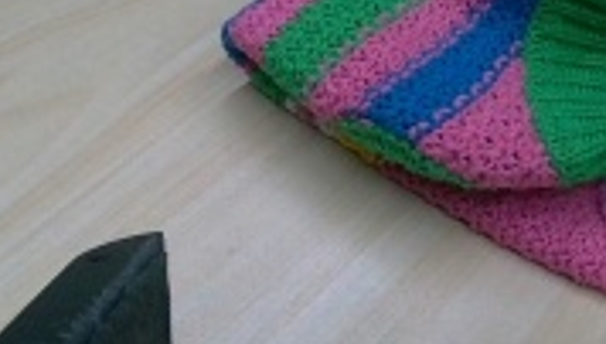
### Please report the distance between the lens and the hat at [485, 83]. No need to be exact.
167 mm

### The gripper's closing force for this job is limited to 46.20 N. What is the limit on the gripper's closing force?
46.20 N

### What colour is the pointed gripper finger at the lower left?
Black or very dark grey

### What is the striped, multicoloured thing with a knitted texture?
A knitted item, likely a hat

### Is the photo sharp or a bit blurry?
A bit blurry, low resolution

